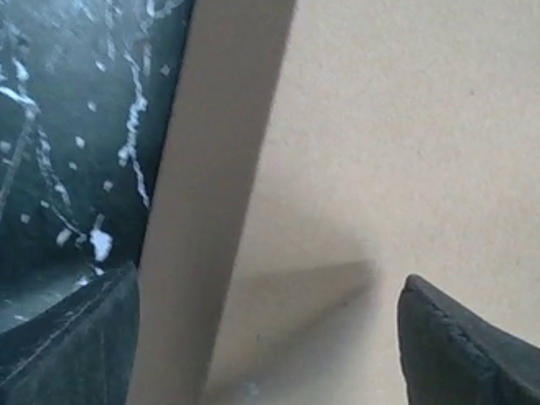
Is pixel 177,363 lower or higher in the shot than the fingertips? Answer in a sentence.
In the shot, pixel 177,363 appears lower than the fingertips.
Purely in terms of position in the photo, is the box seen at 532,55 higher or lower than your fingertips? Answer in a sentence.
In the photo, the box seen at 532,55 appears higher than the fingertips.
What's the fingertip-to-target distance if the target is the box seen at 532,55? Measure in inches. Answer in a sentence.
The separation between the fingertips and the box seen at 532,55 measures 3.5 inches.
